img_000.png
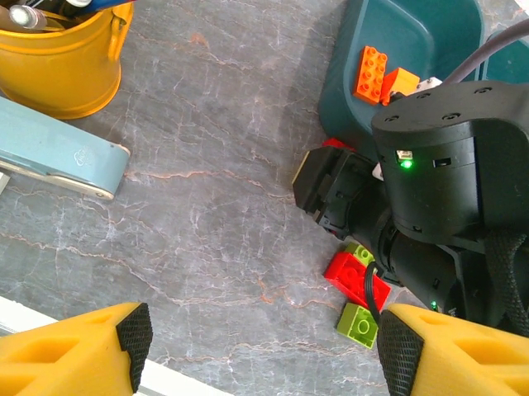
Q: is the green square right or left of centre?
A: Right.
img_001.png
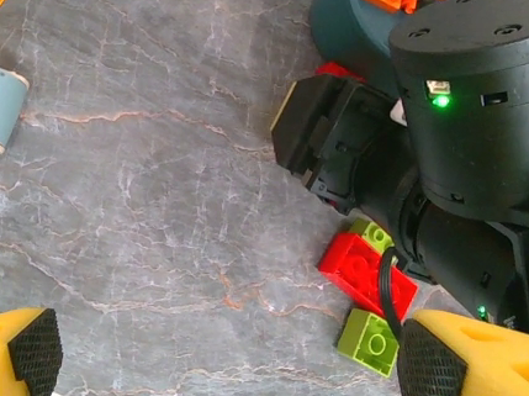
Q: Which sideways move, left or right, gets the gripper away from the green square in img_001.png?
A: Left.
